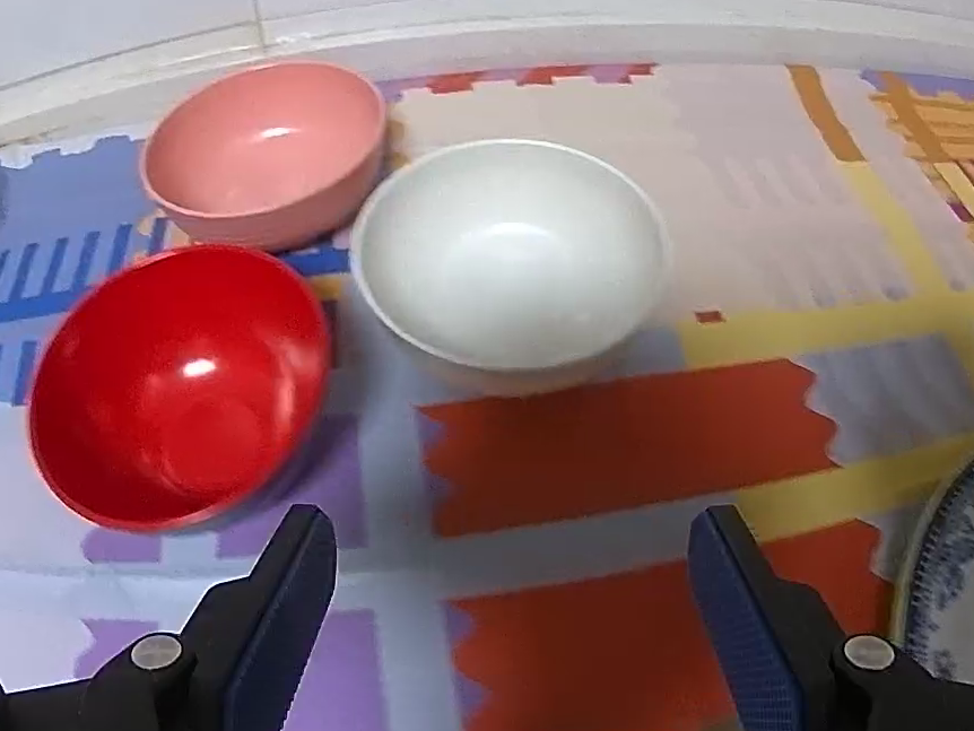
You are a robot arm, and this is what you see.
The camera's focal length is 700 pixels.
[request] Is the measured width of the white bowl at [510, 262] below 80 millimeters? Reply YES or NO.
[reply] NO
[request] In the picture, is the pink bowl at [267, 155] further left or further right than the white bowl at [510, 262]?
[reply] left
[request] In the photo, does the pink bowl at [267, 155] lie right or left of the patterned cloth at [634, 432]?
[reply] left
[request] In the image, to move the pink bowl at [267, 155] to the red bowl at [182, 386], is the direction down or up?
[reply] down
